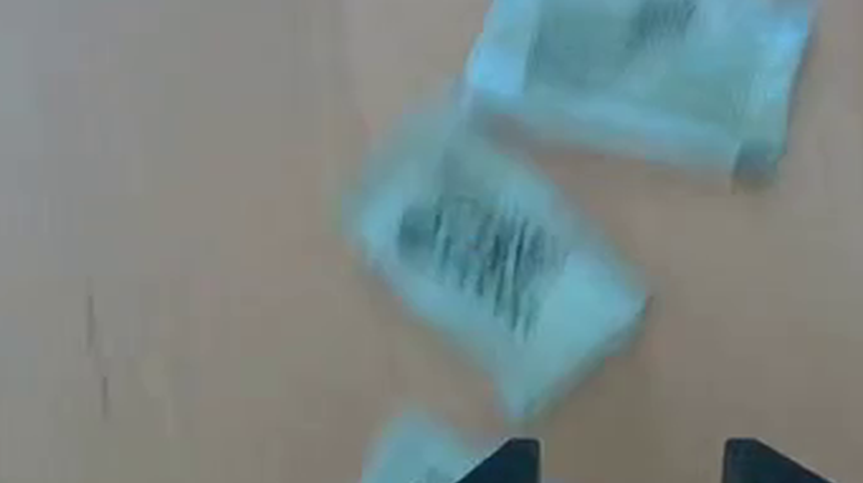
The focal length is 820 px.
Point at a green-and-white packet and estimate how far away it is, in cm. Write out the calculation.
Pixel: (639, 51)
Endpoints: (487, 21), (793, 88)
Size in the image = √((793 − 487)² + (88 − 21)²) = 313 px
Actual size ≈ 6.1 cm
Distance = focal length × actual size / size in the image = 820 × 6.1 / 313 = 16.0 cm
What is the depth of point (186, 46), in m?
0.17
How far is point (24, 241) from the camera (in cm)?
17.9
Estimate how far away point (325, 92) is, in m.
0.17
